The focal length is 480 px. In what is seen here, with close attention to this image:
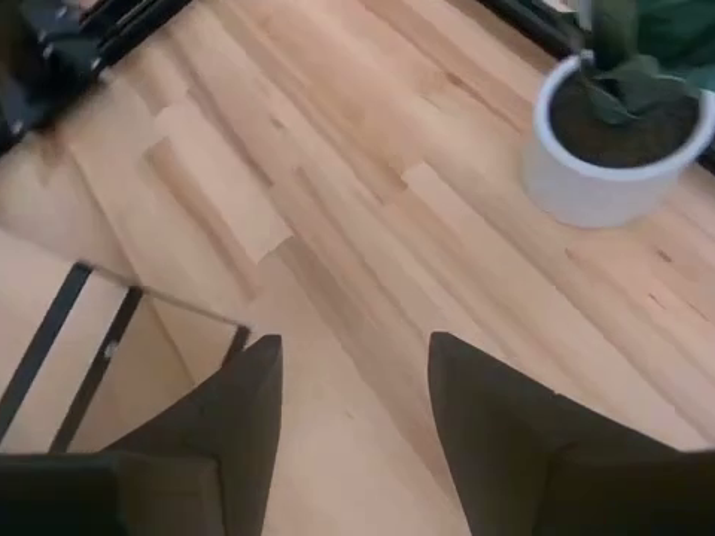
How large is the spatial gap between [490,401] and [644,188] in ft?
0.894

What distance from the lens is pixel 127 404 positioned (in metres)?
0.381

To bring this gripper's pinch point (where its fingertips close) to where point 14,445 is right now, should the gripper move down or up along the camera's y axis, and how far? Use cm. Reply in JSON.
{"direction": "down", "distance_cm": 7.1}

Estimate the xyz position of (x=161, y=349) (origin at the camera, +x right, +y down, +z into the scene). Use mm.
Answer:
(-165, 68, 391)

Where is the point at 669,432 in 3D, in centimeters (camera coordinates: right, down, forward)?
(19.0, 10.1, 31.0)

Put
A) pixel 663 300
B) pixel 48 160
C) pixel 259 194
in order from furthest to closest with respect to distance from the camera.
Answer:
1. pixel 48 160
2. pixel 259 194
3. pixel 663 300

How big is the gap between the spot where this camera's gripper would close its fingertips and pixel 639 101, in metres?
0.234

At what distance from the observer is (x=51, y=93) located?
48.6cm

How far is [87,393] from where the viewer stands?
23.5cm

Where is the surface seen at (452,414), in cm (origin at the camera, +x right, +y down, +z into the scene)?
(1.8, 2.8, 9.3)

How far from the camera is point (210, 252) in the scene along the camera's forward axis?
1.348ft

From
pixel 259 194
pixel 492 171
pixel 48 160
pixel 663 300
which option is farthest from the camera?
pixel 48 160

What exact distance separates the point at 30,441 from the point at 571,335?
329 mm

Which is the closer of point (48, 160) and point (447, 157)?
point (447, 157)

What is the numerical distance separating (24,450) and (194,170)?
0.284 metres

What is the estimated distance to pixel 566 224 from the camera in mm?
358

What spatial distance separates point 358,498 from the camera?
32.8 centimetres

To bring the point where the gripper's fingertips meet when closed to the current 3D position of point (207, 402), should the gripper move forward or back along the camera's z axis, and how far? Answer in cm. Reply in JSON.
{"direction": "back", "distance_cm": 4.1}

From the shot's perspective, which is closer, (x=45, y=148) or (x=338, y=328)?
(x=338, y=328)

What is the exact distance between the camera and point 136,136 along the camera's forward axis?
0.471 metres

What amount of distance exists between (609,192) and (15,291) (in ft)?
1.163

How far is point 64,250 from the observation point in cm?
44.5

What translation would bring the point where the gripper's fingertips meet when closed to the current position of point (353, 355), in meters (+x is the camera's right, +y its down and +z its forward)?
(-0.004, 0.045, 0.250)

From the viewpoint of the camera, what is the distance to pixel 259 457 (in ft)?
0.256

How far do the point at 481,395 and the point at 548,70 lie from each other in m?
0.391

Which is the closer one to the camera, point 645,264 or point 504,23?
point 645,264

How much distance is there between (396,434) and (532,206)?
193 millimetres
